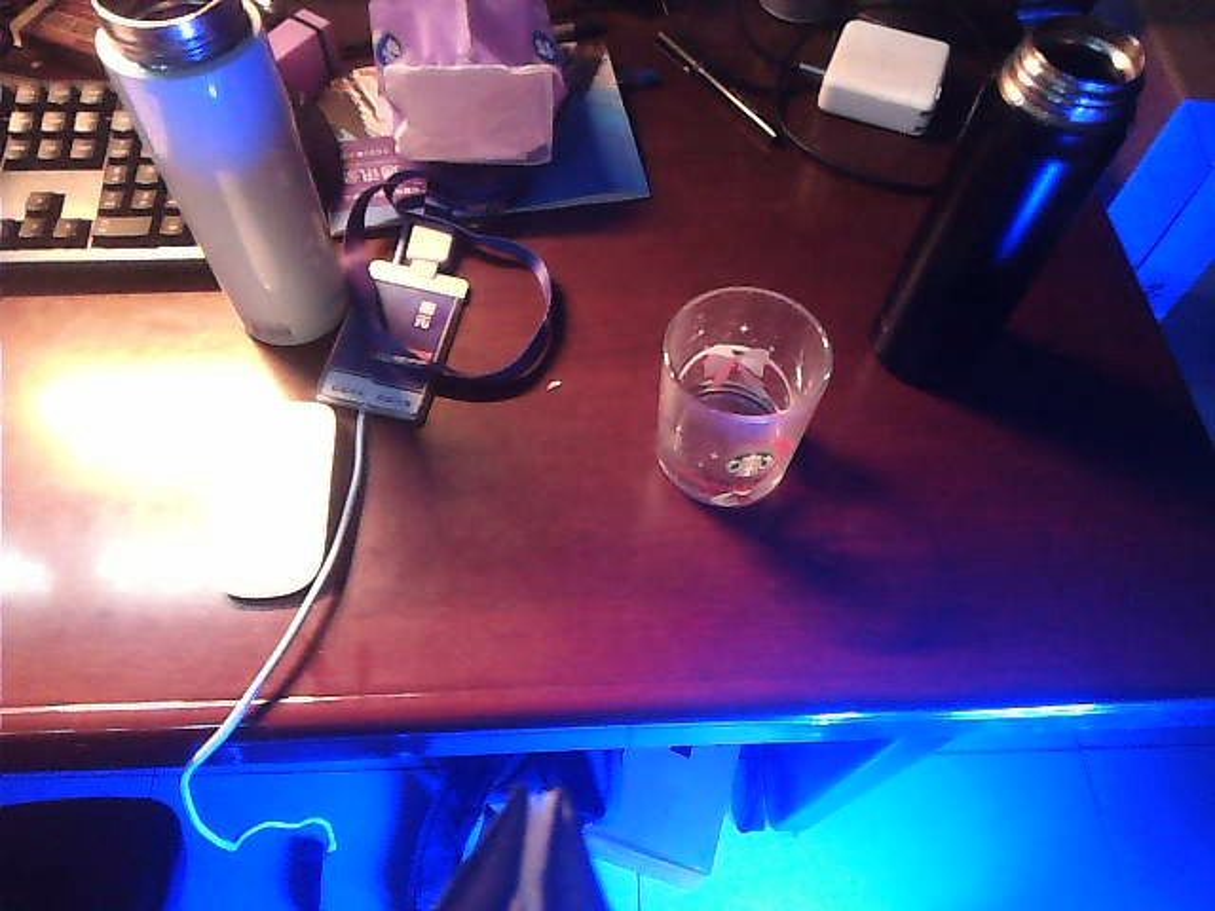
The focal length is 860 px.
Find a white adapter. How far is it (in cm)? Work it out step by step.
Position in the image: (883, 78)
Edge pixels: (828, 62), (940, 92)
Apparent size = √((940 - 828)² + (92 - 62)²) = 116 px
Actual size ≈ 8.0 cm
Distance = focal length × actual size / apparent size = 860 × 8.0 / 116 = 59.3 cm
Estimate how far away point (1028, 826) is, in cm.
115.2
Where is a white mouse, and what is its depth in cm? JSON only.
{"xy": [276, 501], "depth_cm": 44.8}
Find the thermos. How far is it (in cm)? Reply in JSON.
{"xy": [997, 200], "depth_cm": 39.3}
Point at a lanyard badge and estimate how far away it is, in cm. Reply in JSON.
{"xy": [401, 333], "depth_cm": 50.6}
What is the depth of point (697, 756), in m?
1.010
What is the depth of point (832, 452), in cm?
48.1
